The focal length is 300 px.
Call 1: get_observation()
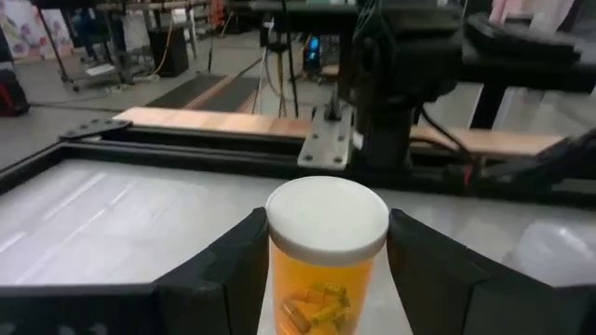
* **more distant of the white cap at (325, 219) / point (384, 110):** Point (384, 110)
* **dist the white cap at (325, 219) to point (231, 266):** 45 mm
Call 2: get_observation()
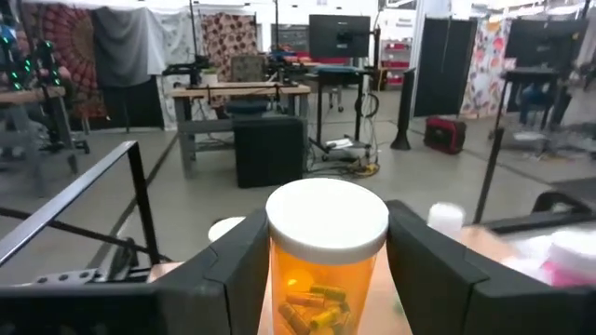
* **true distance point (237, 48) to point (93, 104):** 2068 mm
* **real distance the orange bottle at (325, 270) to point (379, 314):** 193 mm
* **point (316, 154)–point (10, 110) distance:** 3143 mm
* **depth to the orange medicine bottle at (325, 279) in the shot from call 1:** 98 mm
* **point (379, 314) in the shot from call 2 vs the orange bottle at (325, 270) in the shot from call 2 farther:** Point (379, 314) in the shot from call 2
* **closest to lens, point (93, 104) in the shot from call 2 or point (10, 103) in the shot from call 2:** Point (10, 103) in the shot from call 2
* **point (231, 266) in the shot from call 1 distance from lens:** 65 mm
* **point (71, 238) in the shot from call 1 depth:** 238 mm
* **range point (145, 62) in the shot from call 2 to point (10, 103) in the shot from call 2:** 1465 mm
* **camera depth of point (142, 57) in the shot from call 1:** 3737 mm
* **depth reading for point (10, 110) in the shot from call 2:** 2991 mm
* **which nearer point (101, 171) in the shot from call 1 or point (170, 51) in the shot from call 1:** Point (101, 171) in the shot from call 1
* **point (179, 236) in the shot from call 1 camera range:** 240 mm
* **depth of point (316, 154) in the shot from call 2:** 3370 mm
